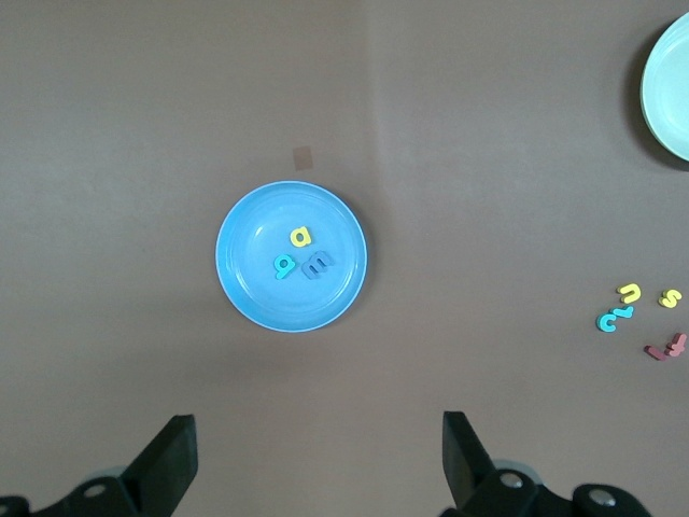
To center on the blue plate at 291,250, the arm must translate left.
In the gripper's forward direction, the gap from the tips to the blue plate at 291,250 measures forty centimetres.
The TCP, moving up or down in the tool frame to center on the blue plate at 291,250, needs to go four centimetres up.
